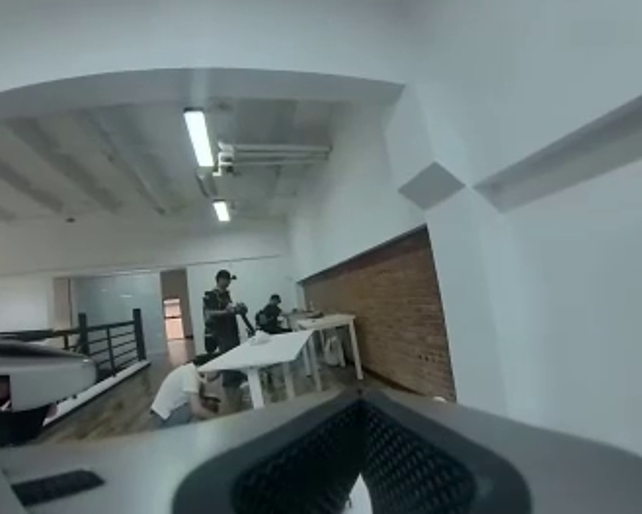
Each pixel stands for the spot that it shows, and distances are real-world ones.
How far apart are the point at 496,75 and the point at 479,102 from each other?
0.153 metres

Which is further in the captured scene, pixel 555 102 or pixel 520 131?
pixel 520 131

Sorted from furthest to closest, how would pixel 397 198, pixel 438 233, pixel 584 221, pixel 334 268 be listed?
1. pixel 334 268
2. pixel 397 198
3. pixel 438 233
4. pixel 584 221

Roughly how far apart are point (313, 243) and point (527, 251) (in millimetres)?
3530

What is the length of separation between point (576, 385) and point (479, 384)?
476mm

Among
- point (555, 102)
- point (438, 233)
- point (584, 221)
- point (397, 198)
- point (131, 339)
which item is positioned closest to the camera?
point (555, 102)

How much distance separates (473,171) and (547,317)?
78.5 cm

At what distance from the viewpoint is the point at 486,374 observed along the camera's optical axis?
125.2 cm

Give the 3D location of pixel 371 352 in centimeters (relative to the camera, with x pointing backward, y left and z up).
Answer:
(-307.4, -52.8, -103.8)

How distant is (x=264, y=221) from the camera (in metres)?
6.254

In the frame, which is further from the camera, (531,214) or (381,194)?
(381,194)

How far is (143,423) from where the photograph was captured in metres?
2.616

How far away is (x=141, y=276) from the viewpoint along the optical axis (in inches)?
239.80

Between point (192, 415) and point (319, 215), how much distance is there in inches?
111.78

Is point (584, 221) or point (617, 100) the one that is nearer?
point (617, 100)

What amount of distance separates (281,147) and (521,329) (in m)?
2.749

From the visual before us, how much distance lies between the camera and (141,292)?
6048 millimetres

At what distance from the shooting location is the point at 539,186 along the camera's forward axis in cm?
106.6

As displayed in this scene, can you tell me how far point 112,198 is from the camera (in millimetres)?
5054

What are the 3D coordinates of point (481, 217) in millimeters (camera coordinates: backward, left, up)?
(-1273, -767, 185)

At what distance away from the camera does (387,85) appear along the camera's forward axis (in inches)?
54.28

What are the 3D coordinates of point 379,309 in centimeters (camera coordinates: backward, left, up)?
(-277.1, -55.4, -51.3)

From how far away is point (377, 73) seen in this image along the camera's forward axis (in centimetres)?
134.4
